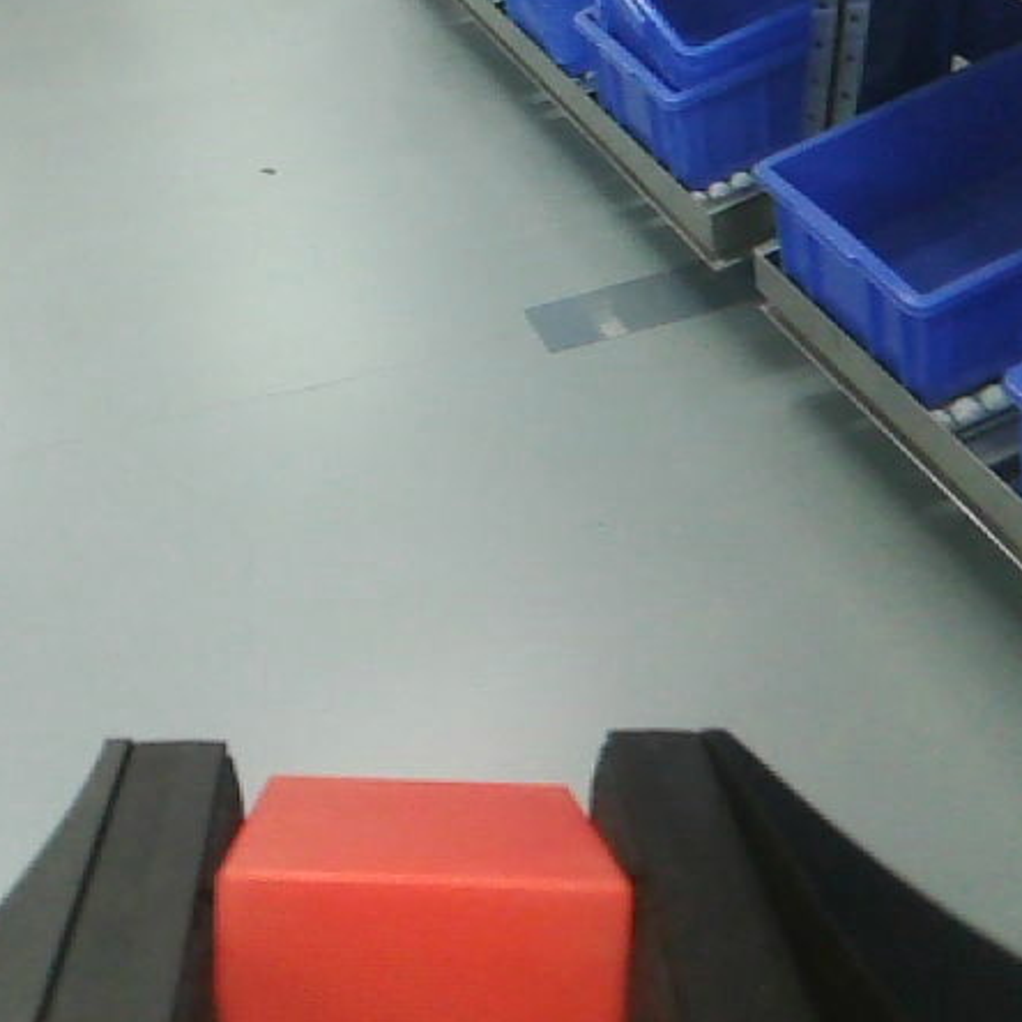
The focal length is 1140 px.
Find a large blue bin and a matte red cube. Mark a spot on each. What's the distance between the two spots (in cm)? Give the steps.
Large blue bin: pixel (703, 54), depth ≈ 190.5 cm
Matte red cube: pixel (422, 935), depth ≈ 10.1 cm
Difference across the image ≈ 92.5 cm
Depth difference = 190.5 - 10.1 = 180.4 cm
Straight-line distance = sqrt(difference across the image^2 + depth difference^2) = sqrt(92.5^2 + 180.4^2) = 202.7 cm
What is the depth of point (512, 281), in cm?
189.6
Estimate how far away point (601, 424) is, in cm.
158.1
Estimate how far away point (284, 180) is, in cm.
232.8
